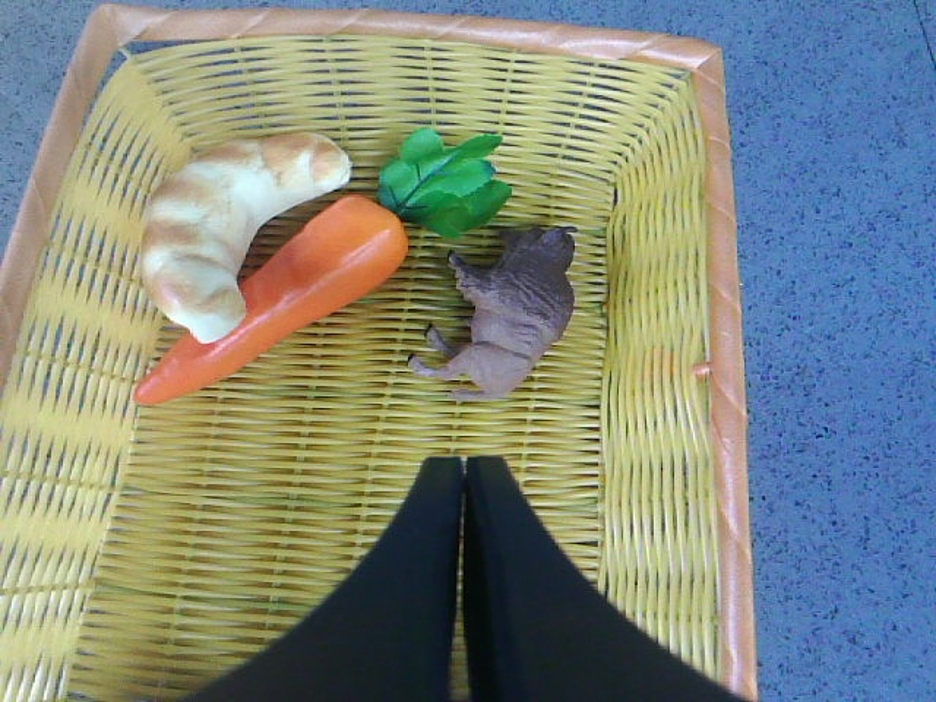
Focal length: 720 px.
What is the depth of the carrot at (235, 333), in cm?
32.3
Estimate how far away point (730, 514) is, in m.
0.266
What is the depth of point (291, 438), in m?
0.331
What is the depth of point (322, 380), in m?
0.339
